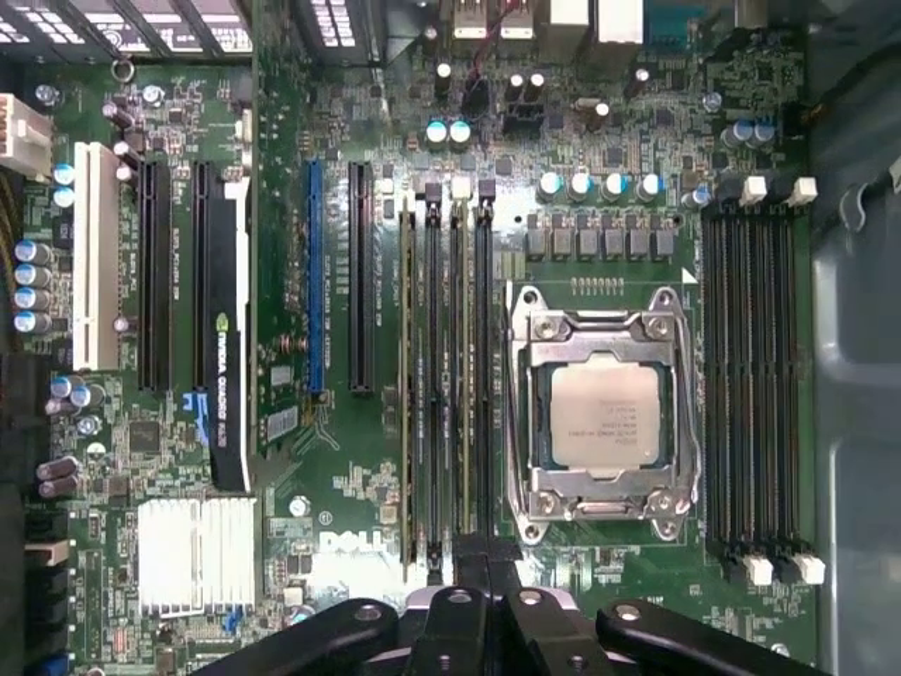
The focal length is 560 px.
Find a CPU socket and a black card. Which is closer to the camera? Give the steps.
CPU socket: pixel (601, 409), depth ≈ 21.9 cm
Black card: pixel (231, 338), depth ≈ 15.4 cm
Depths: 15.4 < 21.9
Closer to the camera: black card
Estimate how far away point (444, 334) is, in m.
0.224
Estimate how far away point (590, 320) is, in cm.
22.3
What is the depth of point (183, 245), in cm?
22.3
